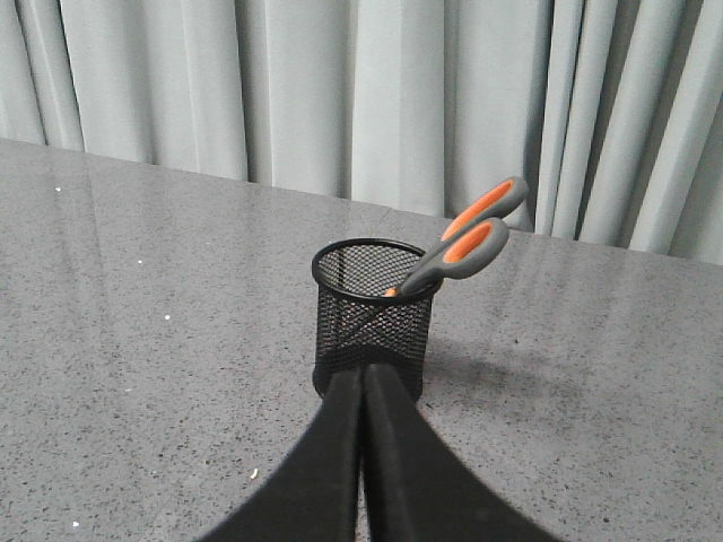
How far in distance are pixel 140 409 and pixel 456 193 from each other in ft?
1.618

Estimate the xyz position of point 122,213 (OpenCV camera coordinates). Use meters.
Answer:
(-0.290, -0.054, 0.664)

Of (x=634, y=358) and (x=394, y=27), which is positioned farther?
(x=394, y=27)

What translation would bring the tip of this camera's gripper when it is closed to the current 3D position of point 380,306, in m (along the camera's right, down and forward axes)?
(0.008, -0.003, 0.214)

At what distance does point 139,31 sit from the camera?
76.4cm

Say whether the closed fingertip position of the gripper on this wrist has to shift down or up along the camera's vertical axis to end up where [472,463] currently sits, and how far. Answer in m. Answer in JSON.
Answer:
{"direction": "down", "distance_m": 0.096}

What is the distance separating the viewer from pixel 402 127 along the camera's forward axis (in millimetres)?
679

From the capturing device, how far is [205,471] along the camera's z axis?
330 millimetres

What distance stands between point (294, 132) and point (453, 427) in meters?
0.478

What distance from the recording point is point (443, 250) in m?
0.346

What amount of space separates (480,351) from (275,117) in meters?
0.433

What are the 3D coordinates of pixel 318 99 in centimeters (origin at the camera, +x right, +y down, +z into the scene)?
(-6.1, -20.3, 70.7)

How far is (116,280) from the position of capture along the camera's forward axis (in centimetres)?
52.4

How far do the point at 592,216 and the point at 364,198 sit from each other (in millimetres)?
291

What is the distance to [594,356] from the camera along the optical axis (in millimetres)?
462

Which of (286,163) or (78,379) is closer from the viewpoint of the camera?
(78,379)

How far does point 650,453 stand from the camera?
36.6cm

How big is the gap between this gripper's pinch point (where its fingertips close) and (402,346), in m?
0.228

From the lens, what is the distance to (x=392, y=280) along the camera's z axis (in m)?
0.390

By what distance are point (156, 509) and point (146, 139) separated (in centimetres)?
64.4

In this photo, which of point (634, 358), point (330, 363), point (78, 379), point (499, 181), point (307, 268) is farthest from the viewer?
point (499, 181)

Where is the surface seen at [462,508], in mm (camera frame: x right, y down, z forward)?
(11, 29, 66)

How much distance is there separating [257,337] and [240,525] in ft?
1.313

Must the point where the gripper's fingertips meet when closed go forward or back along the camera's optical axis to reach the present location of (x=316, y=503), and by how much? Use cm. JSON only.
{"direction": "back", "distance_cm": 4.9}

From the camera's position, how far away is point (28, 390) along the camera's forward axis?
0.382 m

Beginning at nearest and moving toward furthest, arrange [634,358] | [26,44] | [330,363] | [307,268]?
[330,363] < [634,358] < [307,268] < [26,44]

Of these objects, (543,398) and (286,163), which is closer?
(543,398)
